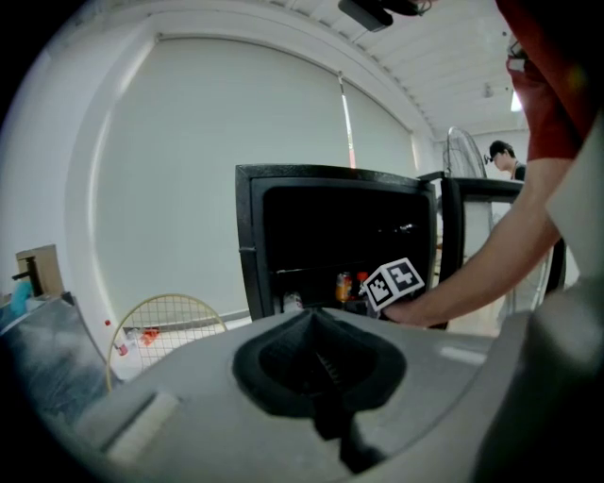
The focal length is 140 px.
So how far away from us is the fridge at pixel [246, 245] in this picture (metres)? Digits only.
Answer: 0.178
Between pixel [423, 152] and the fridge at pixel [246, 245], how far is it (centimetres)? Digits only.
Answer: 336.1
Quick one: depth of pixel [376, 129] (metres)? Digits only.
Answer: 1.352
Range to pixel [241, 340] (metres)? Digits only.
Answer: 0.060
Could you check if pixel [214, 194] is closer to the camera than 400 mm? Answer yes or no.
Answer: no
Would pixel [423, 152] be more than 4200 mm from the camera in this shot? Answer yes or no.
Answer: no
